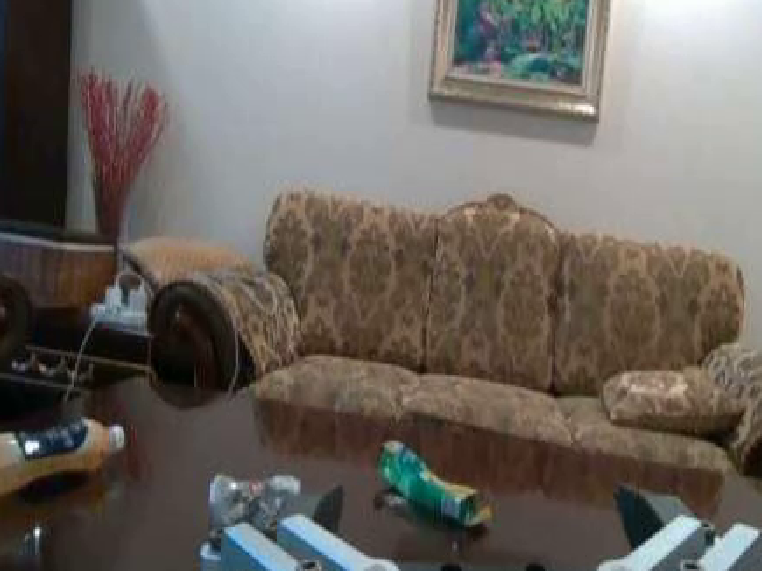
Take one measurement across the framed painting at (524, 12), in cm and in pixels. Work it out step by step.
Physical size: about 77.8 cm
Edges: (439, 3), (606, 22)
Size in pixels = sqrt((606 - 439)^2 + (22 - 3)^2) = 168 px
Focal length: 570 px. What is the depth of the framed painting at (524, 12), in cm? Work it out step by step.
Distance = focal length * physical size / size in pixels = 570 * 77.8 / 168 = 264.0 cm
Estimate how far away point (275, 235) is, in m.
2.47
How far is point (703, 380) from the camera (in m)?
2.01
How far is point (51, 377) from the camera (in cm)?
202.1
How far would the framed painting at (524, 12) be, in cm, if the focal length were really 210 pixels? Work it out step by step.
Distance = focal length * physical size / size in pixels = 210 * 77.8 / 168 = 97.2 cm
